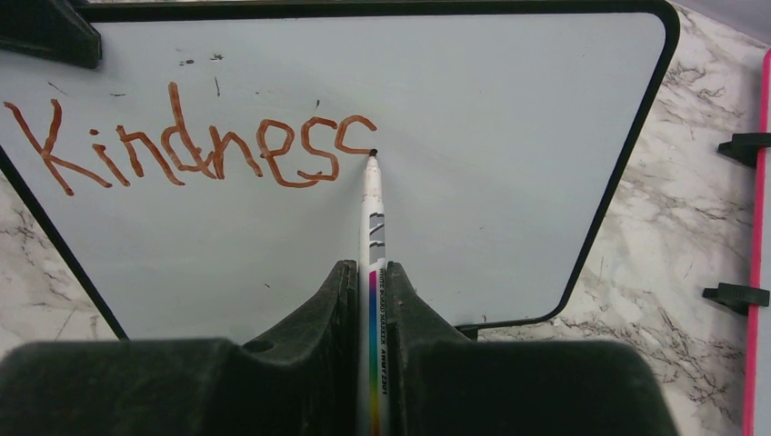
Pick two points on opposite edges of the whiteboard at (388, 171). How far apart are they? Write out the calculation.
True size ~ 29.3 cm
Endpoints: (8, 175), (622, 169)
Size in pixels = sqrt((622 - 8)**2 + (175 - 169)**2) = 614 px
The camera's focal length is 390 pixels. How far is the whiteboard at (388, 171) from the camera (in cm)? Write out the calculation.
Depth = focal length * true size / size in pixels = 390 * 29.3 / 614 = 18.6 cm
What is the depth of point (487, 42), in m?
0.158
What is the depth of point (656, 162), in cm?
37.1
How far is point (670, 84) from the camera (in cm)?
40.0
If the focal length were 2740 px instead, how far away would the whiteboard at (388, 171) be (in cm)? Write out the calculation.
Depth = focal length * true size / size in pixels = 2740 * 29.3 / 614 = 130.8 cm
